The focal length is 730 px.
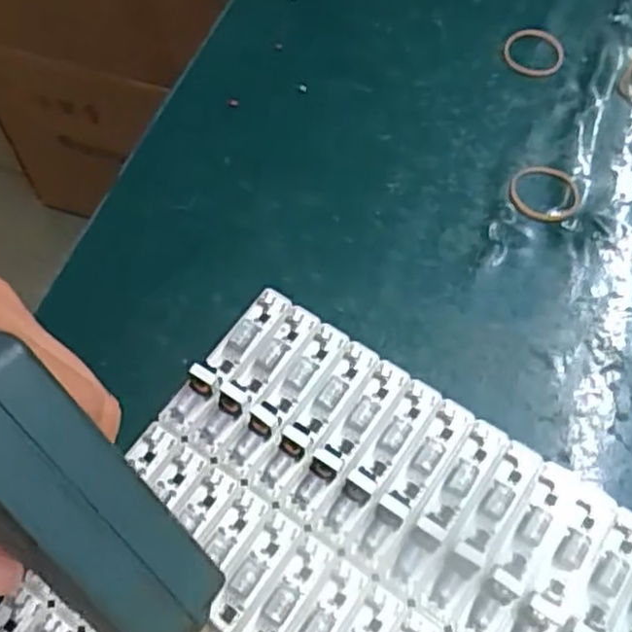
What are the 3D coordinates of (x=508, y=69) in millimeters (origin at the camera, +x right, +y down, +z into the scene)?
(98, -127, 378)

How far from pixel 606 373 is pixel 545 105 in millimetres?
145

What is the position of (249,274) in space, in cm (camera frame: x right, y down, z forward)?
(-3.0, -1.9, 32.4)

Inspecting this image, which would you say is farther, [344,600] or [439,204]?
[439,204]

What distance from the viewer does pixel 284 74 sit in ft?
1.254

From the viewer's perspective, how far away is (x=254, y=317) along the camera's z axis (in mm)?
314

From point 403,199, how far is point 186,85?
13.4 centimetres

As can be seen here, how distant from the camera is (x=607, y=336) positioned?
1.008 ft

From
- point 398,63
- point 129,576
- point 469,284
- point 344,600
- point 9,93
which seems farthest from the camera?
point 9,93

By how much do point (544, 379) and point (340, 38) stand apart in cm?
21.2

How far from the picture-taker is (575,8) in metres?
0.400

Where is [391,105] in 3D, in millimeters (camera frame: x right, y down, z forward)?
(38, -106, 366)

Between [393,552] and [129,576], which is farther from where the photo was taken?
[393,552]

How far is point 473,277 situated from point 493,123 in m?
0.087

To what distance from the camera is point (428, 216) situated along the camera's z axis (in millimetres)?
338

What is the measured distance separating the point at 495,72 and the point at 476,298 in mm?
134

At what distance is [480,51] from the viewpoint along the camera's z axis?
38.3cm

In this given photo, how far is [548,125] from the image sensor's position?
36.1 cm

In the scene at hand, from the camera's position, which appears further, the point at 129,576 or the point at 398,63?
the point at 398,63

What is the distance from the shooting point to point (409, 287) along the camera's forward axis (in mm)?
319

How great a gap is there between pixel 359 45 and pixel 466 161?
0.305 feet

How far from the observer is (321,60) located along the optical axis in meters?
0.384

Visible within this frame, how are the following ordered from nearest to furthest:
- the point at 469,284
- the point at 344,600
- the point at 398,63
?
the point at 344,600
the point at 469,284
the point at 398,63
